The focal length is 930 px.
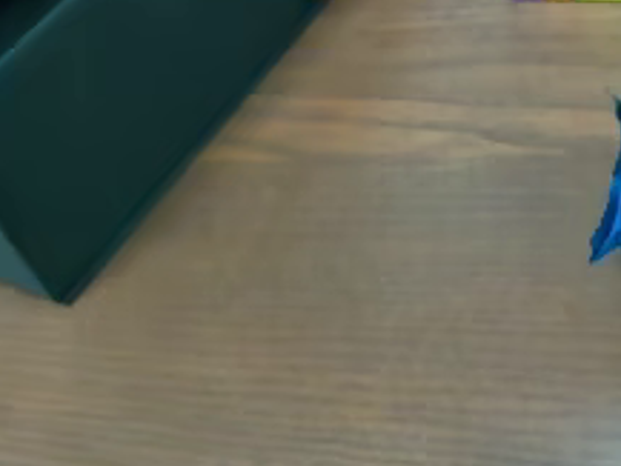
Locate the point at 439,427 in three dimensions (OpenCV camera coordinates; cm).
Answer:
(3.5, 5.3, 24.9)

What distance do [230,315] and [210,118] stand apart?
9.9cm

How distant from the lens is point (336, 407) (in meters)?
0.26

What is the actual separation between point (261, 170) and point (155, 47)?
0.06m

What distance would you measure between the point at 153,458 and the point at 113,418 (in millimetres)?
23

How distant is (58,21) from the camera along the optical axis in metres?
0.30

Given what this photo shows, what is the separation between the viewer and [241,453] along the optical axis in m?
0.26

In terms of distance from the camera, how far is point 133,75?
328 millimetres

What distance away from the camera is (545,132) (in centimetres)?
32.0

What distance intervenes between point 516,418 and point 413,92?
0.15 metres

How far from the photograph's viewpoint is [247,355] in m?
0.29

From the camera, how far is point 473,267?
0.938ft

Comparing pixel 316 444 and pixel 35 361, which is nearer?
pixel 316 444

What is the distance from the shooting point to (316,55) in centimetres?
39.0

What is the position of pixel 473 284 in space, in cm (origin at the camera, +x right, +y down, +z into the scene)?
(5.0, 1.6, 28.1)

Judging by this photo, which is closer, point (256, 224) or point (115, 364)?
point (115, 364)

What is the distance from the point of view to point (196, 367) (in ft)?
0.95

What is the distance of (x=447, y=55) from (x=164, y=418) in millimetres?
181

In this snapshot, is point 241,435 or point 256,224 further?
point 256,224

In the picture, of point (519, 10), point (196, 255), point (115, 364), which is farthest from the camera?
point (519, 10)

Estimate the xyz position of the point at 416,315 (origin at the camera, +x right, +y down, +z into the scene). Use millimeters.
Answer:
(32, 25, 279)

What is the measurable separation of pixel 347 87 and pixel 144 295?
0.385ft

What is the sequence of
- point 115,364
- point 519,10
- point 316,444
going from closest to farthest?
point 316,444 < point 115,364 < point 519,10
